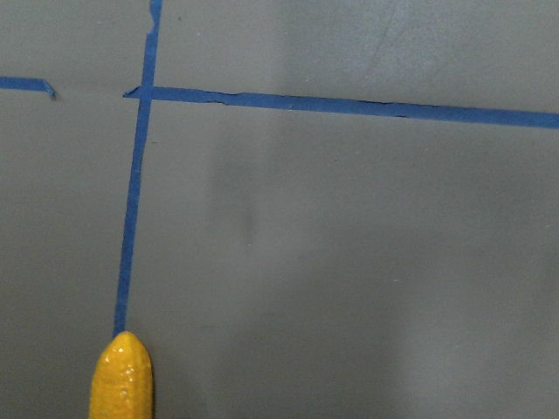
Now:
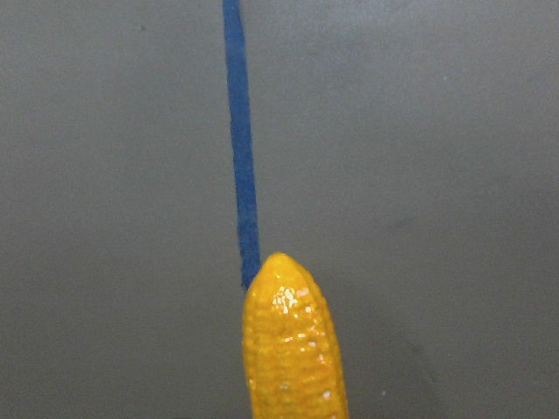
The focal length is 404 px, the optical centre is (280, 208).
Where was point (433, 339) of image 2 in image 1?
[214, 400]
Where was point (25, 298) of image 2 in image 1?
out of view
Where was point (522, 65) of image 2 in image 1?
[296, 247]
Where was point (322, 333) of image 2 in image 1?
[132, 387]
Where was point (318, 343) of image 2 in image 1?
[127, 392]
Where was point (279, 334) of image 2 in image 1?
[108, 383]
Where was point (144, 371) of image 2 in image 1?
[47, 379]
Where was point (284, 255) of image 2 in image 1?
[128, 334]
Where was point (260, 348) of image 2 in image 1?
[97, 388]
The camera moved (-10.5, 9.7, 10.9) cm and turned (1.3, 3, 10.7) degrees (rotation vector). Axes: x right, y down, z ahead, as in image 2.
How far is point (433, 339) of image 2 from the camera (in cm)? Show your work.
In image 1: (214, 400)
Lens distortion: small
Corrected for the turn = (214, 400) rotated by (-1.3, -3, -10.7) degrees = (230, 424)
Disparity in x = 230 - 433 = -203 px
Pixels from centre = 230 - 280 = -50 px
Depth = (focal length * move right - pixels from centre * move ahead) / disparity = (404 * (-10.5) - (-50) * 10.9) / (-203) = (-4242 - (-545)) / (-203) = -3697 / (-203) = 18.2 cm
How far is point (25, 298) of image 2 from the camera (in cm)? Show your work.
In image 1: out of view, so can't triangulate
Depth by eye ~ 20.3 cm
